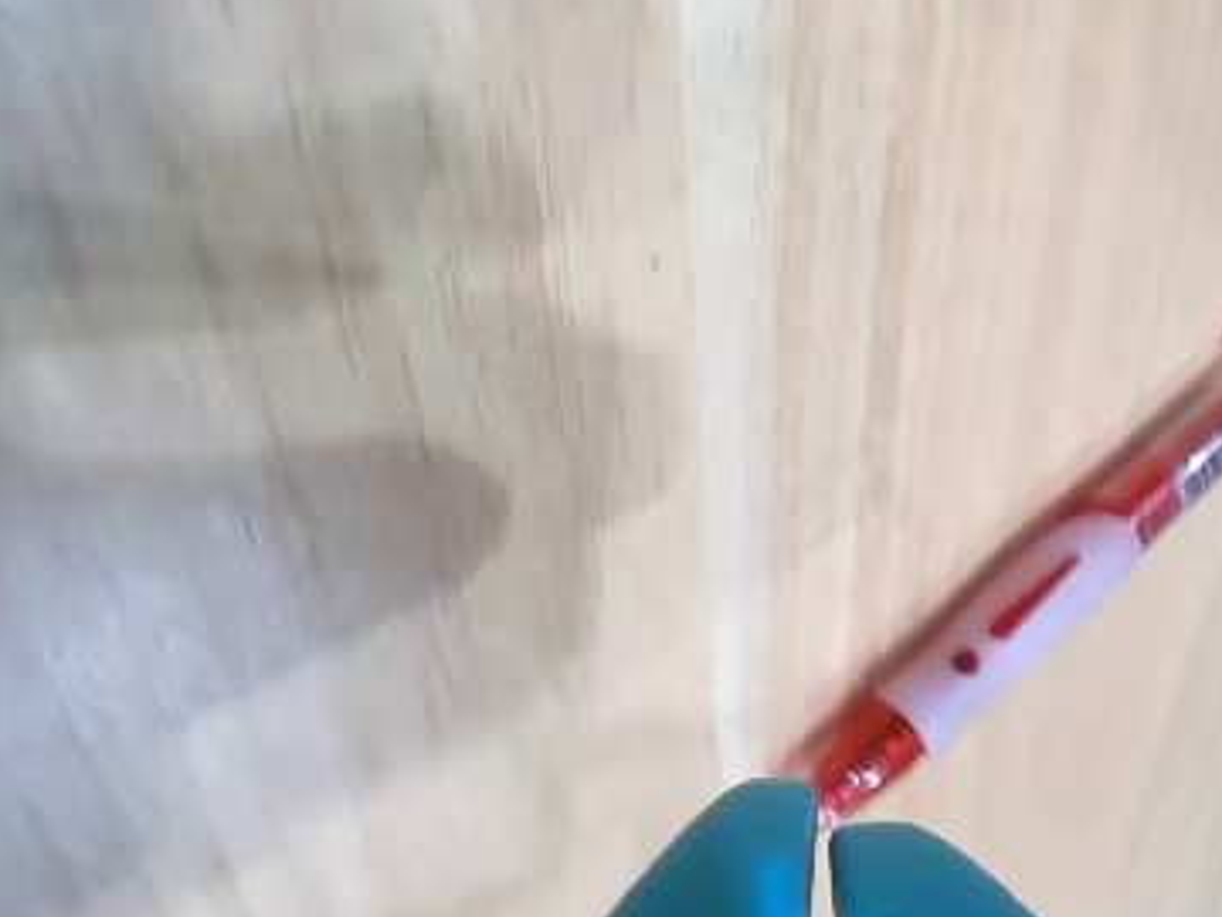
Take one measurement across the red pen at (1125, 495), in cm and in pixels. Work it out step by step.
Real size ≈ 1.9 cm
Edge pixels: (1099, 468), (1160, 532)
Apparent size = √((1160 − 1099)² + (532 − 468)²) = 88 px
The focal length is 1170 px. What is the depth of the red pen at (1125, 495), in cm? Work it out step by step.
Depth = focal length × real size / apparent size = 1170 × 1.9 / 88 = 25.3 cm
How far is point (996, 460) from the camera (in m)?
0.220
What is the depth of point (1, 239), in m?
0.105
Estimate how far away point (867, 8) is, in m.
0.155
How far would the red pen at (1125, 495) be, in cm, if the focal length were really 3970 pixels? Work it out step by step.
Depth = focal length × real size / apparent size = 3970 × 1.9 / 88 = 85.7 cm
